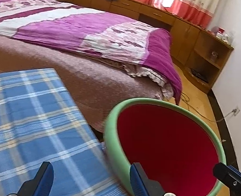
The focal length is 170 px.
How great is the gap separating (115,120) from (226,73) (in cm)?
217.5

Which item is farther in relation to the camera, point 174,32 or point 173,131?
point 174,32

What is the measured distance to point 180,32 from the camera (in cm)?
254.5

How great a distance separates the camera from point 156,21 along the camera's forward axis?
267.6 cm

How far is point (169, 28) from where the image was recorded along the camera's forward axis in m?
2.67

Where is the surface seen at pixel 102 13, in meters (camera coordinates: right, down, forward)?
(-0.173, -1.032, 1.833)

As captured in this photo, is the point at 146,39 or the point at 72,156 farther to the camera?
the point at 146,39

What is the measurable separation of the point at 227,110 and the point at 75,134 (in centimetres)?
183.2

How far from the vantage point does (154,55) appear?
0.74 m

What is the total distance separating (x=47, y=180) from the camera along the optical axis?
0.276ft

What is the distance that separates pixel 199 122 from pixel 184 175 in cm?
13.0

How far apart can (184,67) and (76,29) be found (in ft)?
6.94

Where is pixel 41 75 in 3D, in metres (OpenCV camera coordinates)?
(-0.185, -0.059, 0.364)

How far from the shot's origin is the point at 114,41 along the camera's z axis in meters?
0.77

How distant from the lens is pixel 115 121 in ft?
0.84

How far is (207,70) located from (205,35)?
1.768ft

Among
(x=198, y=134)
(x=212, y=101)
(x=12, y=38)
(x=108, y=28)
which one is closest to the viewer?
(x=198, y=134)

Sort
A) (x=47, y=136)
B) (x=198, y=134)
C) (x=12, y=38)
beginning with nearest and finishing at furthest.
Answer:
(x=47, y=136) → (x=198, y=134) → (x=12, y=38)

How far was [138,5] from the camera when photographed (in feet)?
8.58

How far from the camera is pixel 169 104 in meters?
0.37

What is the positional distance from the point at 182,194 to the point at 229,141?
4.447 ft

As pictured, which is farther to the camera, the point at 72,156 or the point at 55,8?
the point at 55,8

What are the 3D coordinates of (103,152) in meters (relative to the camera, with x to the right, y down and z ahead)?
(-0.025, 0.083, 0.244)
